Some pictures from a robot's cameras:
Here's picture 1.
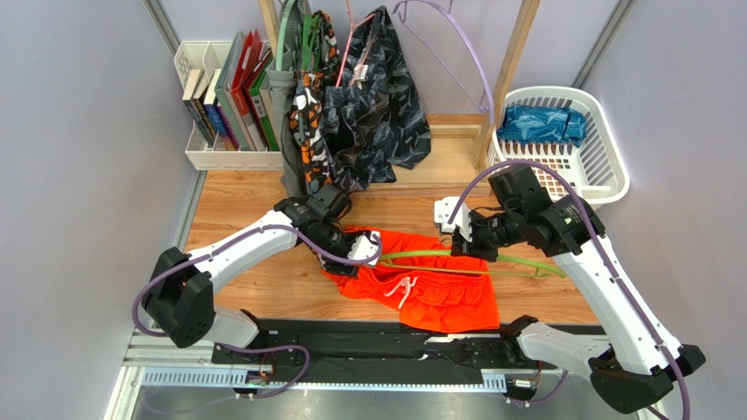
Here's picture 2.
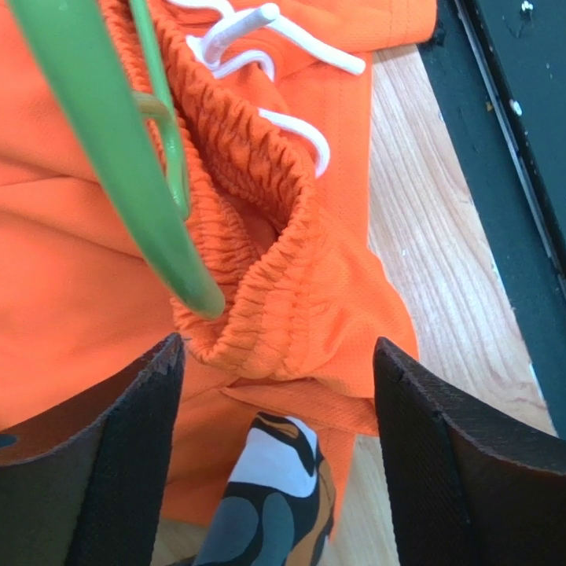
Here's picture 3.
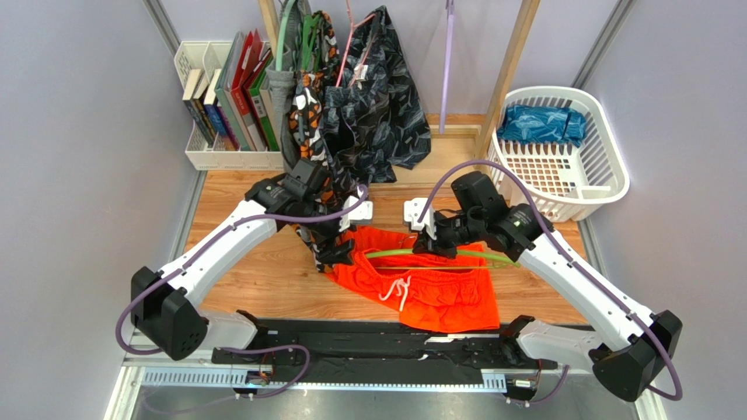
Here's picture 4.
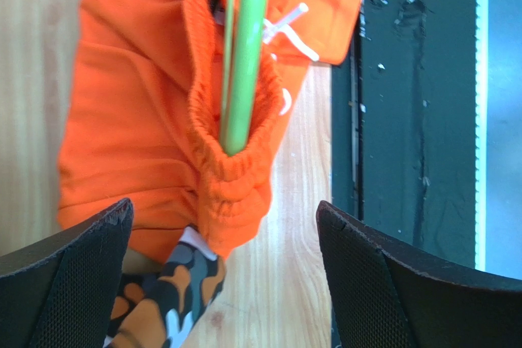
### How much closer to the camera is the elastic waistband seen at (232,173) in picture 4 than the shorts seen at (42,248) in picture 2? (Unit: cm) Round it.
8cm.

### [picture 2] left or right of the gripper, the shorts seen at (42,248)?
Left.

